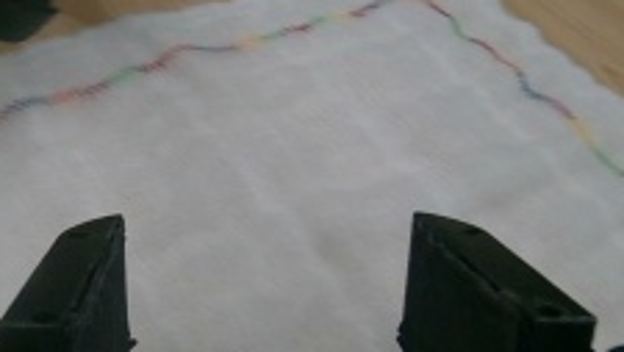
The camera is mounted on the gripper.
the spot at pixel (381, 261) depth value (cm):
18.5
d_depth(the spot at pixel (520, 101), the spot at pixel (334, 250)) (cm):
5.9
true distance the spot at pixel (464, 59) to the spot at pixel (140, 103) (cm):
12.9
